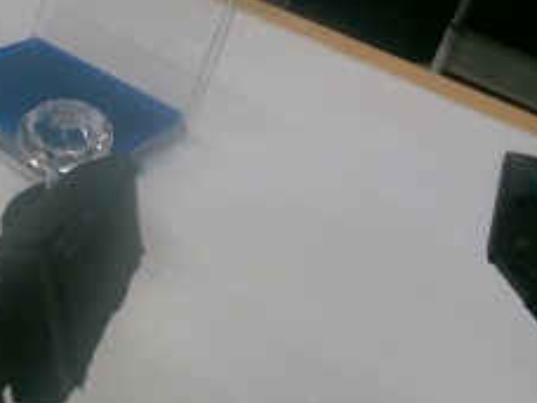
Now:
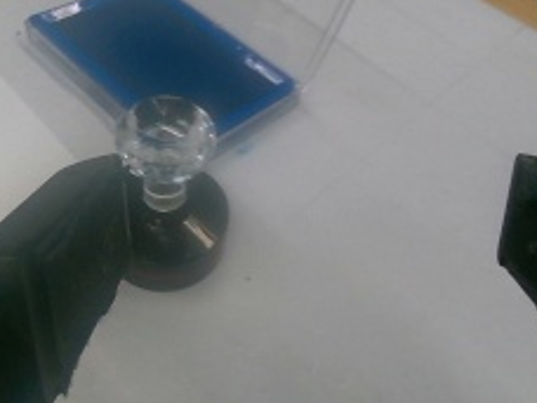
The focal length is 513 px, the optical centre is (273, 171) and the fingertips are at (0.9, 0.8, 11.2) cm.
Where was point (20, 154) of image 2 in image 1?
out of view
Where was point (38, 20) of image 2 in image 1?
out of view
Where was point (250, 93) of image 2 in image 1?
[140, 124]
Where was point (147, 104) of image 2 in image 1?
[43, 109]
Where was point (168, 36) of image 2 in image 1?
[58, 83]
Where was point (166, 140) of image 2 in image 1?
[65, 136]
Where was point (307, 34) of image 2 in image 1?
[185, 78]
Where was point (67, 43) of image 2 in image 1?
out of view
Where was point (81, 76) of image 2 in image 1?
out of view
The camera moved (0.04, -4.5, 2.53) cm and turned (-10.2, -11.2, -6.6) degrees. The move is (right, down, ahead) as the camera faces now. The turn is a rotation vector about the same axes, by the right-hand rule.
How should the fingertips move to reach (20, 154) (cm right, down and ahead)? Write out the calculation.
Same point in image 1: out of view, so can't triangulate
Estimated depth ≈ 24.2 cm
Right of the camera = (x - centre x) × depth / focal length = (20 - 273) × 24.2 / 513 = -11.9 cm
Down from the camera = (y - centre y) × depth / focal length = (154 - 171) × 24.2 / 513 = -0.8 cm
Offset = (right, down, depth) - fingertips = (-11.9, -0.8, 24.2) - (0.9, 0.8, 11.2) = (-12.8, -1.6, 13.0) cm
Would closing now pinch that exact spot? no
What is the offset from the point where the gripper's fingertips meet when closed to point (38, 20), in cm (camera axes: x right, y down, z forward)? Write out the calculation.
Same point in image 1: out of view, so can't triangulate
Estimated depth ≈ 28.5 cm
Right of the camera = (x - centre x) × depth / focal length = (38 - 273) × 28.5 / 513 = -13.1 cm
Down from the camera = (y - centre y) × depth / focal length = (20 - 171) × 28.5 / 513 = -8.4 cm
Offset = (right, down, depth) - fingertips = (-13.1, -8.4, 28.5) - (0.9, 0.8, 11.2) = (-14.0, -9.2, 17.3) cm
Would closing now pinch that exact spot? no
